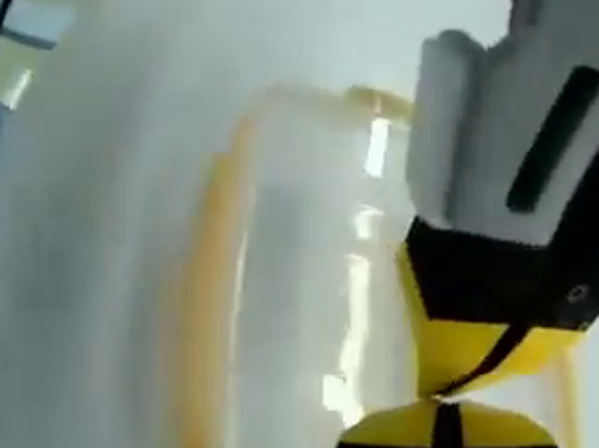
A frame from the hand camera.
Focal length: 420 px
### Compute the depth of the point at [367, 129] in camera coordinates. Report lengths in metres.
0.255 m

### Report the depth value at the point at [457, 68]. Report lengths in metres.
0.058 m

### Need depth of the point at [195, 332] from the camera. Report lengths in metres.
0.185 m

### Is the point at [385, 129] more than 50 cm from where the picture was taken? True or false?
false

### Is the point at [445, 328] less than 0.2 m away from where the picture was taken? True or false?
true

